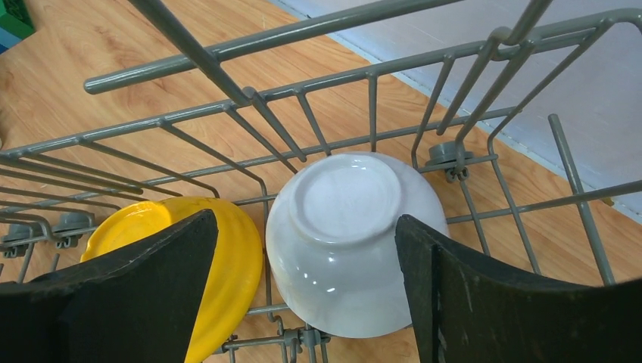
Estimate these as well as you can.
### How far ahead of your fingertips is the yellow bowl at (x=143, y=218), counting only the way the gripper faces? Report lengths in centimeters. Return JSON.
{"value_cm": 2.1}

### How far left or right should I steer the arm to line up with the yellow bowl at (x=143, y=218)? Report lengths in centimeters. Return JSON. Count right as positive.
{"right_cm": -9.6}

